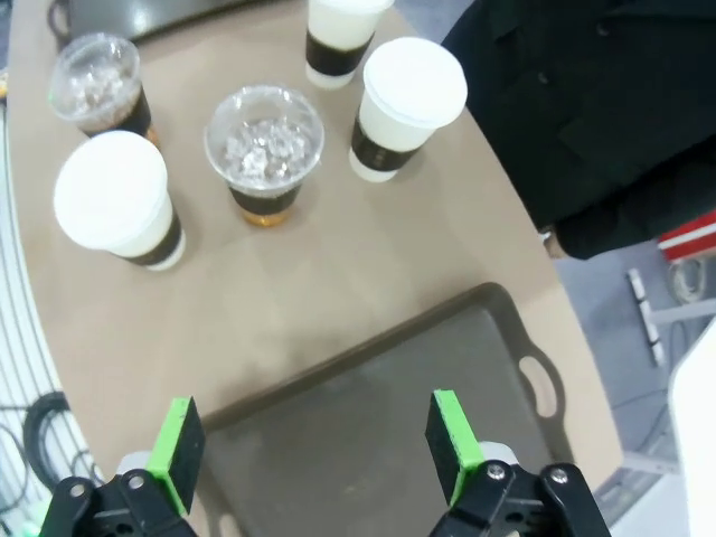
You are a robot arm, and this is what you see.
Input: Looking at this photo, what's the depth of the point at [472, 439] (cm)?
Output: 11.2 cm
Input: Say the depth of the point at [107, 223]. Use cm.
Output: 23.0 cm
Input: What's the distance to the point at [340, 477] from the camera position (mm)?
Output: 388 mm
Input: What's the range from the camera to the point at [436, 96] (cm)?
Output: 30.3 cm
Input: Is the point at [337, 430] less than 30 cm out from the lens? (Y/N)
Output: N
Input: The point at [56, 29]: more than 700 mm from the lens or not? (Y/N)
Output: N
